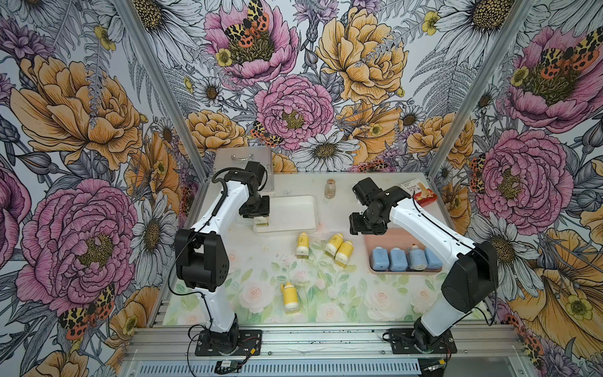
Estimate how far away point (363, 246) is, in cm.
98.6
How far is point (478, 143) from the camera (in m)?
0.941
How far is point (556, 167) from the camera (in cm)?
64.6
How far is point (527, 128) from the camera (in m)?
0.728
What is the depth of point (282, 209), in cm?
111.8
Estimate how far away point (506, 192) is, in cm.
80.8
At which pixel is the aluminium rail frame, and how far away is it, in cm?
(513, 340), 78.3 cm
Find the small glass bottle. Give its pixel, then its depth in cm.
(330, 190), 112.7 cm
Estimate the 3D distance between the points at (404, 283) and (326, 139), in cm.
69.2
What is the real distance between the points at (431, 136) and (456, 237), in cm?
76.2
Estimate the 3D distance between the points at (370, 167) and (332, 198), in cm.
29.7
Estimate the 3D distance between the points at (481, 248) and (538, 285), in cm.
44.4
